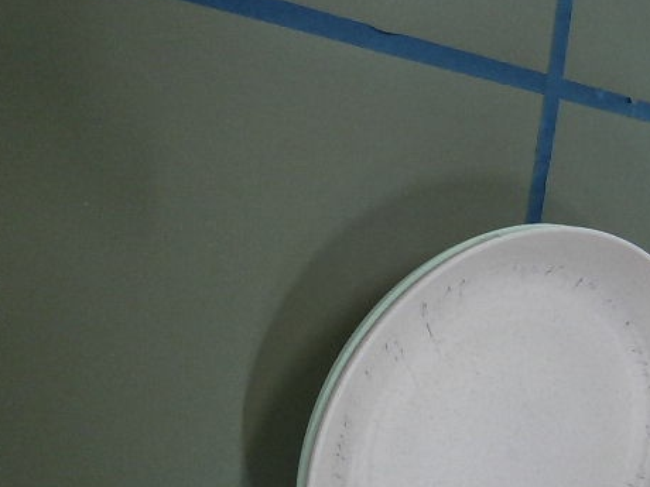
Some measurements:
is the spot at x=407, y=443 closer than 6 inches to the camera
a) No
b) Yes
a) No
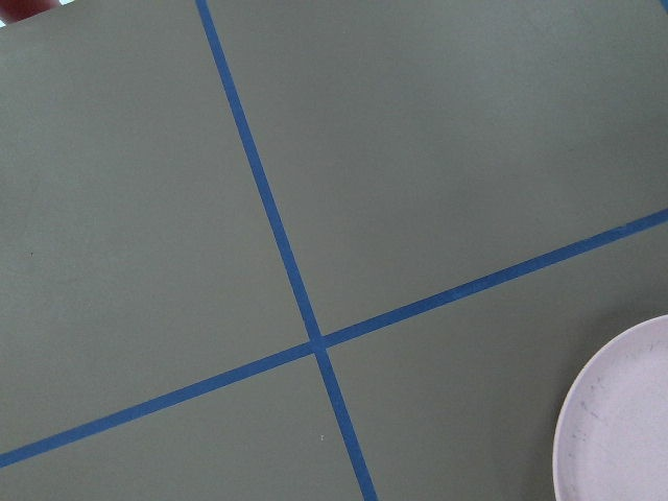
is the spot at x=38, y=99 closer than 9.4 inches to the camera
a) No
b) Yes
a) No
